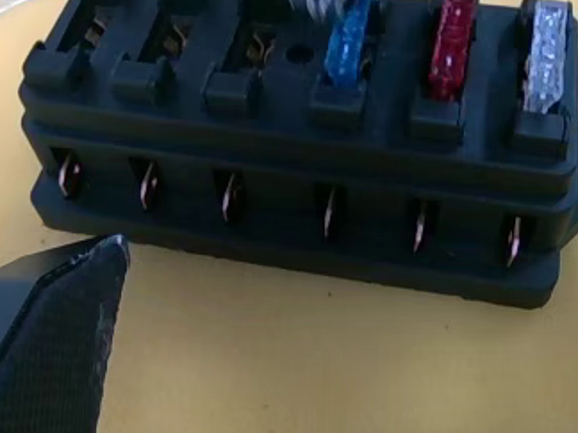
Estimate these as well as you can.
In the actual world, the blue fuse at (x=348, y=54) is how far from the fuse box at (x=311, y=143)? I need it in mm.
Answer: 15 millimeters
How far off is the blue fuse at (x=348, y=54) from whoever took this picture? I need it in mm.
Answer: 108 millimeters
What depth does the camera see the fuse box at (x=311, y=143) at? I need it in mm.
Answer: 108 millimeters
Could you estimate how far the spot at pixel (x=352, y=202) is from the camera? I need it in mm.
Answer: 116 millimeters
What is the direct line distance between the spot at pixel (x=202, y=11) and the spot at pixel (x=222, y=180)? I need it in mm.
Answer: 31 millimeters
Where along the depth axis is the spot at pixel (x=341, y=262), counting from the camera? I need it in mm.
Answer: 121 millimeters
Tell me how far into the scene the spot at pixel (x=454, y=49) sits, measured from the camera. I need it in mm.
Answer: 107 millimeters
